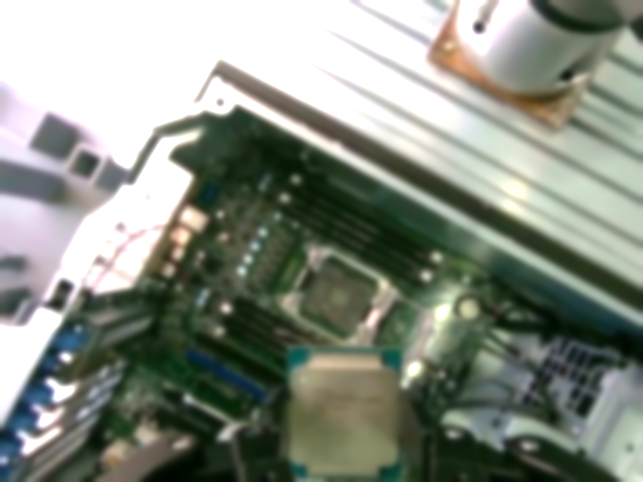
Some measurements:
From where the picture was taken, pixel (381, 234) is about 380 mm away.
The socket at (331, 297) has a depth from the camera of 378 mm.
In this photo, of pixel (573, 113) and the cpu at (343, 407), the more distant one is pixel (573, 113).
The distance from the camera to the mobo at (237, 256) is 381 mm.
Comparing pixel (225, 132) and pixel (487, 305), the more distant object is pixel (487, 305).
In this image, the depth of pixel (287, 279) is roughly 380 mm.
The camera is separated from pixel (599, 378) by 311 mm.
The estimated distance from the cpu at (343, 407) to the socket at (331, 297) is 226 mm.
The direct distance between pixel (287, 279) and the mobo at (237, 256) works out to 53 mm.
